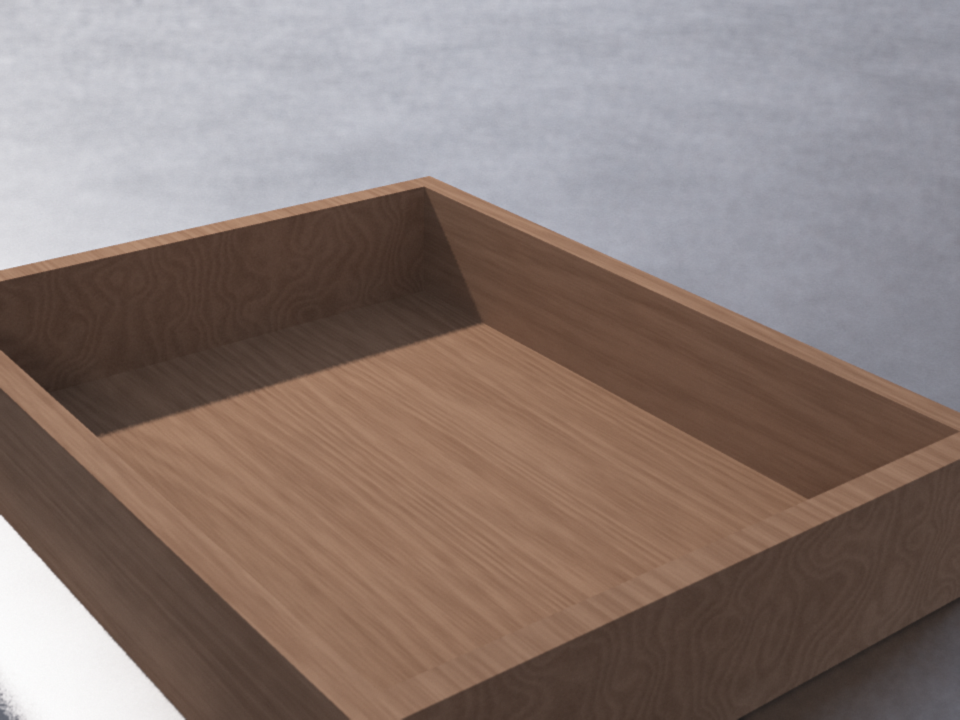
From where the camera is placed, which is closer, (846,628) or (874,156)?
(846,628)

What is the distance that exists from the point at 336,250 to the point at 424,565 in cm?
13.1

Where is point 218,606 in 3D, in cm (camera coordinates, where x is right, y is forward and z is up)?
(-4.2, 23.8, -3.9)

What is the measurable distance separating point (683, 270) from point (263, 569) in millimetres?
205

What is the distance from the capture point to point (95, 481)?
269 mm

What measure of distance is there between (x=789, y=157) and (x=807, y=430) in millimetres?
264

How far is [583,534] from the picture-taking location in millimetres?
314

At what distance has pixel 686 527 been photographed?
318 millimetres

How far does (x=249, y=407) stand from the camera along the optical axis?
0.364 metres

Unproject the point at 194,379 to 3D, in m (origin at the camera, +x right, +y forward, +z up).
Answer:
(-0.072, 0.377, -0.005)

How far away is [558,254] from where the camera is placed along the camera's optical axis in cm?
37.8

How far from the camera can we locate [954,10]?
81.6cm

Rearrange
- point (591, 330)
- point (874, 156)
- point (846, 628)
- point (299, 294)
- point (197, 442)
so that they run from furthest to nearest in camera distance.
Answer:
point (874, 156) → point (299, 294) → point (591, 330) → point (197, 442) → point (846, 628)

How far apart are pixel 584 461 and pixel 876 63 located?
0.429 metres

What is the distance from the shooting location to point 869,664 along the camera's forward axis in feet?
0.923

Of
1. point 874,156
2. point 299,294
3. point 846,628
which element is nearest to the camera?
point 846,628

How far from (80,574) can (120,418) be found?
2.91 inches

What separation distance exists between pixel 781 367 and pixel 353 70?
39.0 centimetres

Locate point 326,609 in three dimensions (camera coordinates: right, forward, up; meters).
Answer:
(-0.030, 0.288, -0.048)

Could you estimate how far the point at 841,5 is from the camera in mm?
821

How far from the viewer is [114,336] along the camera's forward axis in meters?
0.375
